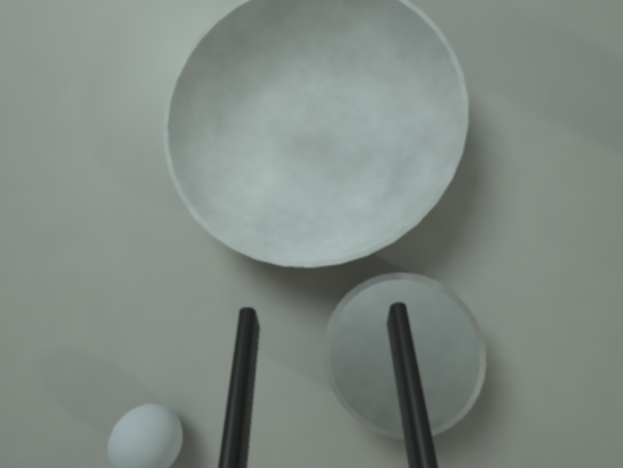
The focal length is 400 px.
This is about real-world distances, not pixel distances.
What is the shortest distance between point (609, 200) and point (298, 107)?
0.203 m

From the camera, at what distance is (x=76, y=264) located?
286 mm

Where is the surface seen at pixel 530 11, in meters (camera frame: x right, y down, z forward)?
(0.147, -0.149, 0.260)

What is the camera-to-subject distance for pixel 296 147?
26.8 cm

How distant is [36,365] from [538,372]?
1.053 ft

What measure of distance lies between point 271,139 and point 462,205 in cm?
13.3

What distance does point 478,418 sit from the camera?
0.754ft

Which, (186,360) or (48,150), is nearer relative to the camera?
(186,360)

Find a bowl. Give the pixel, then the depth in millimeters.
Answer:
[315,121], 269 millimeters

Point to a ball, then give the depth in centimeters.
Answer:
(145,442), 22.2 centimeters

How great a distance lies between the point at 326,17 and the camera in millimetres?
258

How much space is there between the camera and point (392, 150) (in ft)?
0.839

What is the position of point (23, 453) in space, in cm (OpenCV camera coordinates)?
(-18.8, 14.4, 27.1)

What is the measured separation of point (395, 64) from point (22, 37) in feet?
0.979

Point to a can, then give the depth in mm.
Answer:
[436,348], 206 mm

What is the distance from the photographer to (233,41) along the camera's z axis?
26.1 cm

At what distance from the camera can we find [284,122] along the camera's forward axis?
10.72 inches

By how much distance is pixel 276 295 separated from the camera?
260 mm
